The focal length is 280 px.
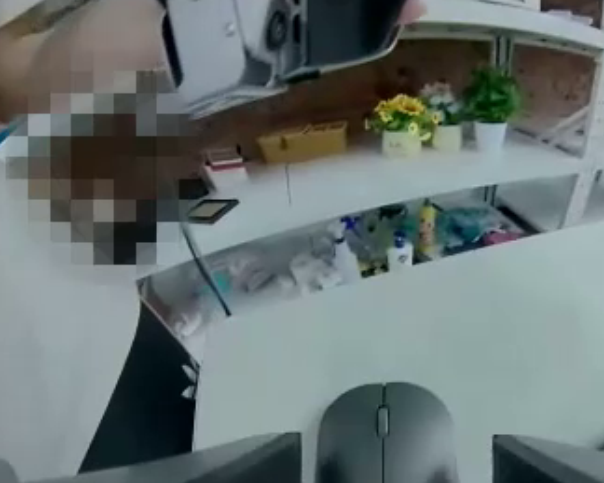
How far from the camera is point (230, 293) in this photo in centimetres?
124.6

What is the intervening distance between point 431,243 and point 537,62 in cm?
112.8

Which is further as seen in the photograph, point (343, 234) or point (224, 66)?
point (343, 234)

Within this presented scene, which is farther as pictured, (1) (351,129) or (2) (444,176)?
(1) (351,129)

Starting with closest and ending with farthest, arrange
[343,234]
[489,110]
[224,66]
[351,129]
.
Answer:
[224,66]
[489,110]
[343,234]
[351,129]

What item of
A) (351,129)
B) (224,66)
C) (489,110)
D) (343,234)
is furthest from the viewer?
(351,129)

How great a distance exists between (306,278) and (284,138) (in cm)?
51.0

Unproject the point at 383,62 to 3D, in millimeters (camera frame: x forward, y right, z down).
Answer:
(1091, 290, -758)

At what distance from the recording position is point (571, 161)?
65.9 centimetres

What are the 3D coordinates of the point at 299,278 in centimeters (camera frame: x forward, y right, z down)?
(110.1, -1.3, 14.1)

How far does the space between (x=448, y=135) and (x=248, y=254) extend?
39.30 inches

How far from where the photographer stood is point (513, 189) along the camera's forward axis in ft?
4.256

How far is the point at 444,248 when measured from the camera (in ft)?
3.577

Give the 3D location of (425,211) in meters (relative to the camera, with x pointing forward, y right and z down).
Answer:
(1.008, 0.457, -0.125)

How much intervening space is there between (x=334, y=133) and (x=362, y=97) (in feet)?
1.050

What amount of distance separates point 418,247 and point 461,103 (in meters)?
0.564

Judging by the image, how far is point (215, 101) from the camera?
124mm

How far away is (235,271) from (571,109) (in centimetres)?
202.5

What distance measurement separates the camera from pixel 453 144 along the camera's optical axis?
842 mm

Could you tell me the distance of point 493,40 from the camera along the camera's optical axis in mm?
953

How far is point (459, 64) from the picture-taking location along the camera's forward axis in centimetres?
106.9

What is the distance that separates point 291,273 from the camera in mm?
1217

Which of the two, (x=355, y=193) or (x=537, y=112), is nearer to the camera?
(x=355, y=193)
